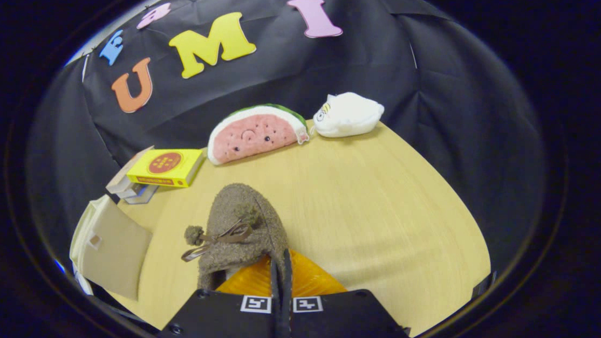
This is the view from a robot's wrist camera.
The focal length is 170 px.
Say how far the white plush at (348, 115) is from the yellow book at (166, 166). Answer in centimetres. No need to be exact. 58
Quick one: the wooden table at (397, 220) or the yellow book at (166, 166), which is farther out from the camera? yellow book
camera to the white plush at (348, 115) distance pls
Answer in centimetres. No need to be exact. 41
